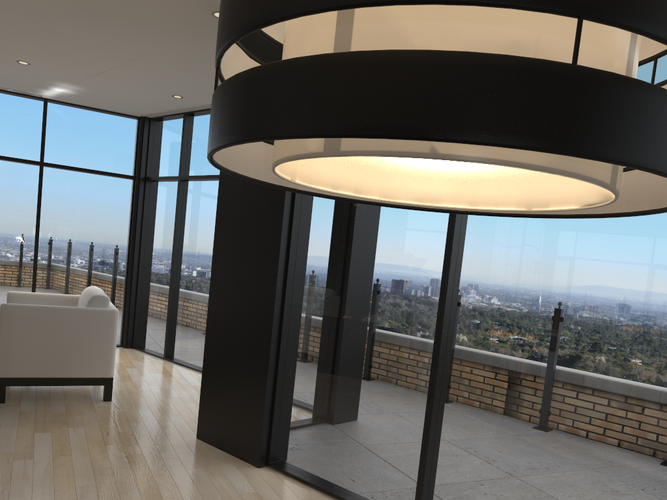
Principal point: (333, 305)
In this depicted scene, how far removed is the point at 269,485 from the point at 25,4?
3.39 meters

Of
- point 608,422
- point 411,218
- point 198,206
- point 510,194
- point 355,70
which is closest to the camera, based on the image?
point 355,70

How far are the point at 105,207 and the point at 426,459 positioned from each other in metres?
5.36

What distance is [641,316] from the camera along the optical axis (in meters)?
2.23

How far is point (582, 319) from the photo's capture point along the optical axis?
238cm

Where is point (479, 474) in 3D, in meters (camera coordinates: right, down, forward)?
(0.68, 0.79, 2.68)

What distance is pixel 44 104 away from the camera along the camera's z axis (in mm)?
6281

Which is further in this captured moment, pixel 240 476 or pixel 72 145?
pixel 72 145

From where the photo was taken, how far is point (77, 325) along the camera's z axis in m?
4.44

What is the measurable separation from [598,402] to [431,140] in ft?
7.27

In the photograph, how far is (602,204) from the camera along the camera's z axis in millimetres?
669

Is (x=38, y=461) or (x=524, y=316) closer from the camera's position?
(x=524, y=316)

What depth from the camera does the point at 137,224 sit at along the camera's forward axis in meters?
6.77

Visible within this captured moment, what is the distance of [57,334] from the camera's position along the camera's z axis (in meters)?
4.38

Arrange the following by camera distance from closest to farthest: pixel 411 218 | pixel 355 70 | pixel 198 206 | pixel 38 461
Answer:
1. pixel 355 70
2. pixel 411 218
3. pixel 38 461
4. pixel 198 206

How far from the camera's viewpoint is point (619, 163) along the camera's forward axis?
1.43 feet

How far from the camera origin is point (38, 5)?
3.68 metres

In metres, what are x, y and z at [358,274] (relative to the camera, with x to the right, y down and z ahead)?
(0.14, -0.17, 3.17)

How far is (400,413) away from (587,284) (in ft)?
3.71

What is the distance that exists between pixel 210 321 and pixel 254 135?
3.46 m

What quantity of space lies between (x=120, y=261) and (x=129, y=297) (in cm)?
44

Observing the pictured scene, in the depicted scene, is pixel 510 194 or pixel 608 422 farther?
pixel 608 422

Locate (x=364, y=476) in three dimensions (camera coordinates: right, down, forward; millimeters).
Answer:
(168, 936, 3130)
